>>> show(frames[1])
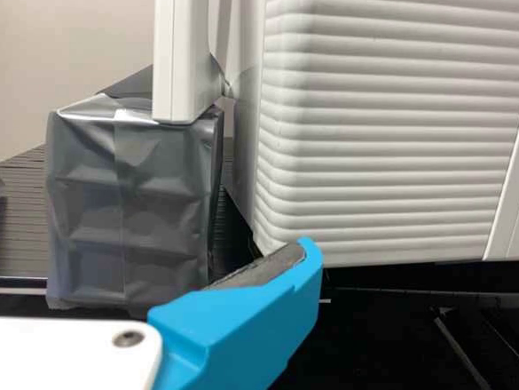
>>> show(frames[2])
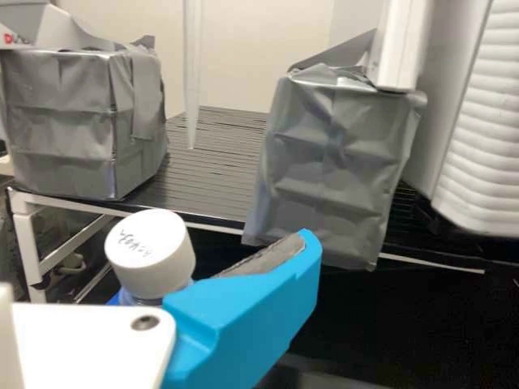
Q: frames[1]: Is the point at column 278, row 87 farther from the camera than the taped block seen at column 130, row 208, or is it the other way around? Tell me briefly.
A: The taped block seen at column 130, row 208 is farther.
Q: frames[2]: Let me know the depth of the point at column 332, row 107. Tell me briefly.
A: The point at column 332, row 107 sits about 20.8 centimetres away.
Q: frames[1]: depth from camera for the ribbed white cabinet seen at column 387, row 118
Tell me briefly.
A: Close to 18.4 centimetres.
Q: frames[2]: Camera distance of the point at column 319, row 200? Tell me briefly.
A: Approximately 23.4 centimetres.
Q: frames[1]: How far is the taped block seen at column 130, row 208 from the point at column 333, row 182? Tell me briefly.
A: Roughly 10.9 centimetres.
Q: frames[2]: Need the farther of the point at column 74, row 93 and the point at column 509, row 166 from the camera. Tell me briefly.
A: The point at column 74, row 93 is farther.
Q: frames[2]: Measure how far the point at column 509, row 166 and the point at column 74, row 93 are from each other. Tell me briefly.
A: Around 28.0 centimetres.
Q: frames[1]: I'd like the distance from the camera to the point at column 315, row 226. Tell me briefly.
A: Looks like 19.7 centimetres.
